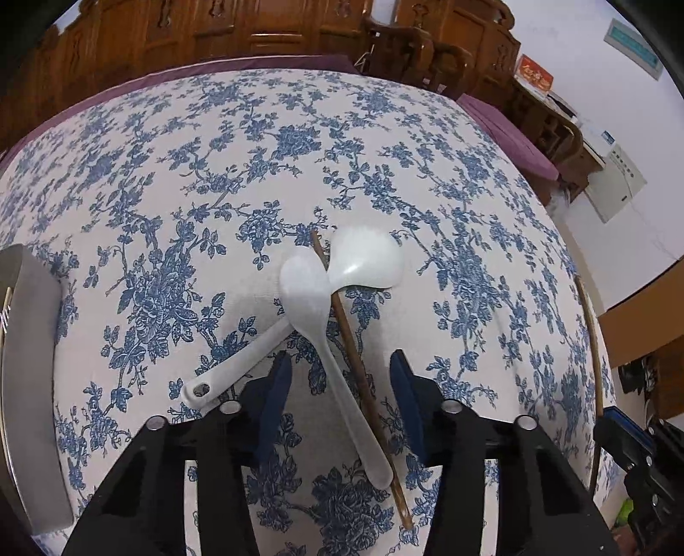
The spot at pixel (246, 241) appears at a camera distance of 17.0 centimetres.
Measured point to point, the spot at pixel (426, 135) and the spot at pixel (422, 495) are 38.4 centimetres apart.
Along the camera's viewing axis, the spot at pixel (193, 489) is 9.6 centimetres out.
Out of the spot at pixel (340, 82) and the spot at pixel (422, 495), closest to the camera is the spot at pixel (422, 495).
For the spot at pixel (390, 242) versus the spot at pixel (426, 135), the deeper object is the spot at pixel (426, 135).
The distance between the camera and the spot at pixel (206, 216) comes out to 17.0 centimetres.
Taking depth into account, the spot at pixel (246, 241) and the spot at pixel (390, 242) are 9.7 centimetres apart.
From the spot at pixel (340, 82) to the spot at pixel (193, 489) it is 52.2 centimetres.
